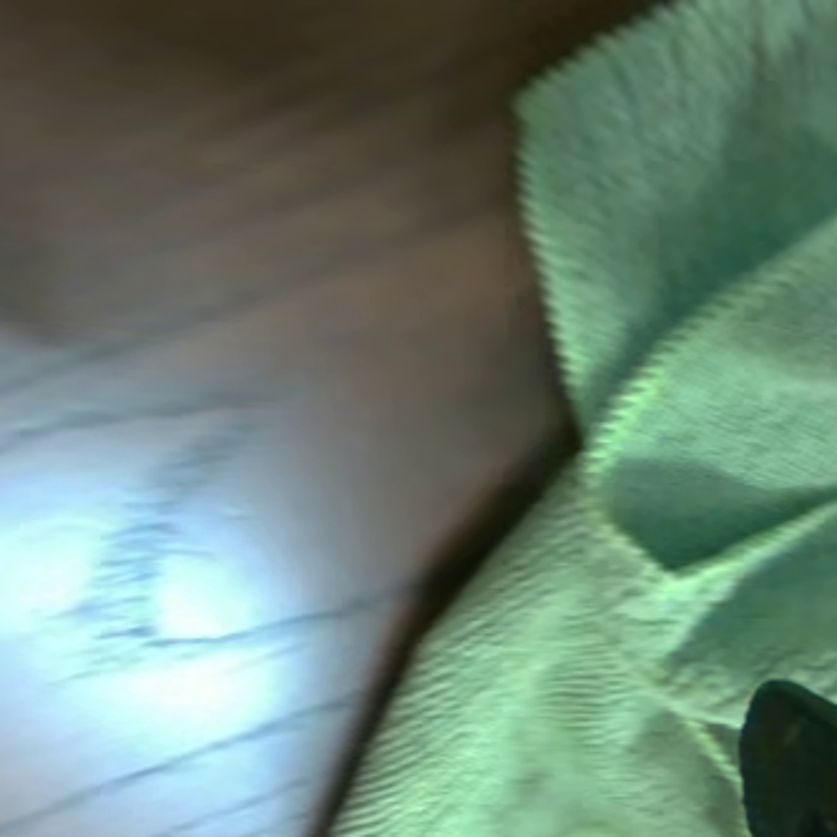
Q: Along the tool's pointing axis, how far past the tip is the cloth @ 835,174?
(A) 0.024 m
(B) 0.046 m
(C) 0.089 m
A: (C)
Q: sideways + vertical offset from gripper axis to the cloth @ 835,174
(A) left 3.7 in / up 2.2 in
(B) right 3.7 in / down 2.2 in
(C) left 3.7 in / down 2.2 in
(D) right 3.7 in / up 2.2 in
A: (D)
